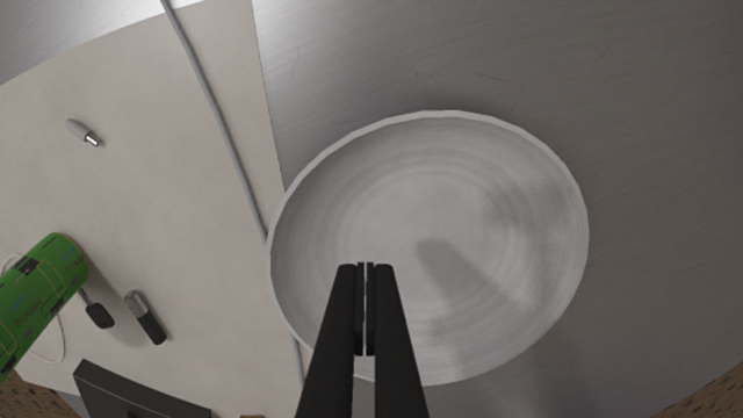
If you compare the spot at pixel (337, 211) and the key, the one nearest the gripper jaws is the spot at pixel (337, 211).
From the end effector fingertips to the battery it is 9.1in.
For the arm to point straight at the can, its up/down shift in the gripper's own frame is 2.3in down.
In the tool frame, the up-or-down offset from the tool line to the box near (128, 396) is 8.9in down.
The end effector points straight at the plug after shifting 7.5in to the left and 1.5in up.
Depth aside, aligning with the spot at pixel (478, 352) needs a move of 3.1in to the right and 4.9in down.
